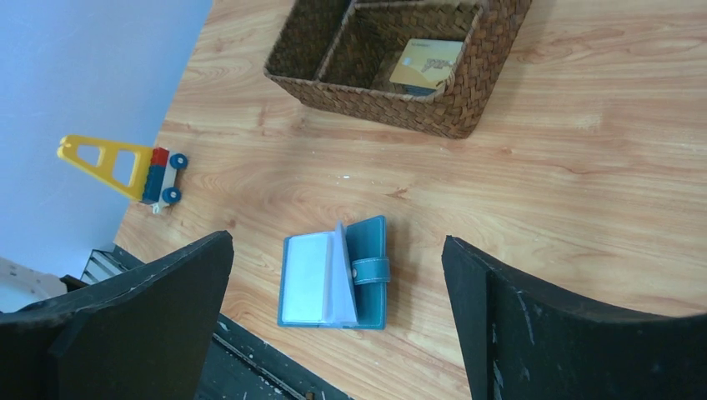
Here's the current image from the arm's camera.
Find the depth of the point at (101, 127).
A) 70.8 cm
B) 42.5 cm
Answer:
A
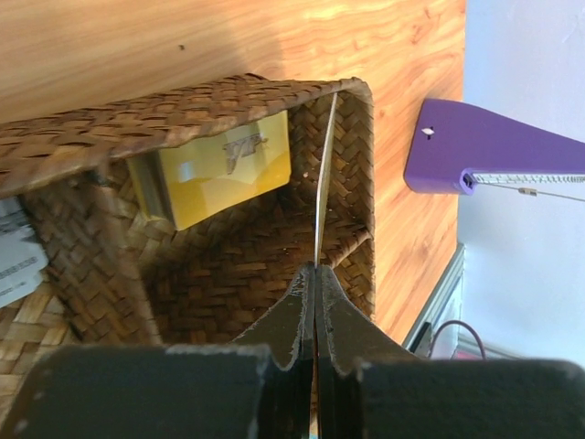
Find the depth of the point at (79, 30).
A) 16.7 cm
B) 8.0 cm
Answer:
A
